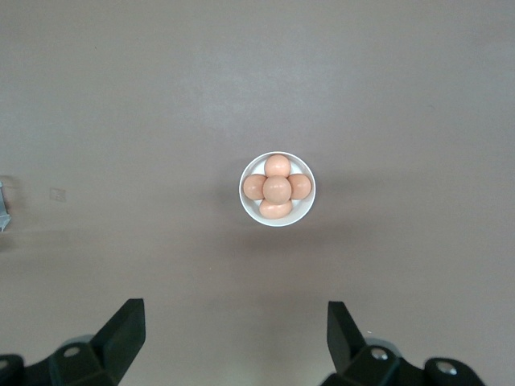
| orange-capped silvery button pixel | No orange-capped silvery button in view |
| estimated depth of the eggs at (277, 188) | 477 millimeters |
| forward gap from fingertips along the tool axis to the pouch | Pouch not visible |
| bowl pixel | (249, 207) |
